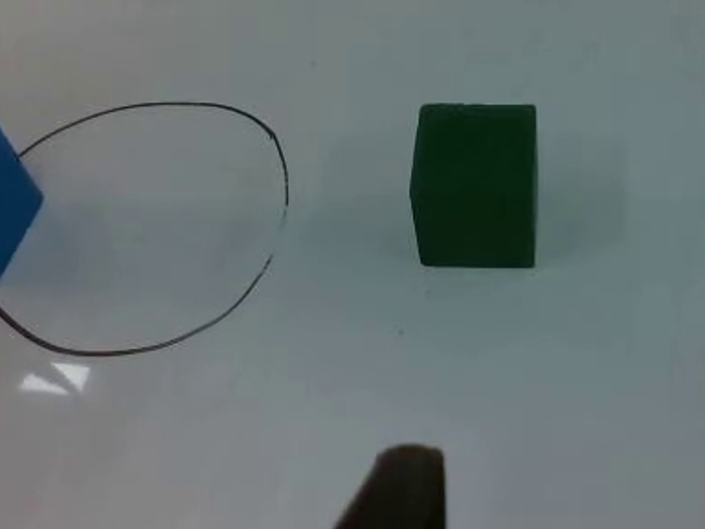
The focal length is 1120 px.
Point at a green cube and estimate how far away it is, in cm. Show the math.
Location: (476, 158)
Opposite edges: (473, 105), (473, 267)
Size in pixels = 267 − 105 = 162 px
True size ≈ 6.7 cm
Distance from the camera = focal length × true size ÷ size in pixels = 1120 × 6.7 ÷ 162 = 46.3 cm
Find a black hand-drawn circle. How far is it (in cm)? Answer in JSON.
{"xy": [13, 324], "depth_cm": 46.7}
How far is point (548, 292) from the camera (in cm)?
45.8
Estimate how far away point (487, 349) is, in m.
0.443
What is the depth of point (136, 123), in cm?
54.0
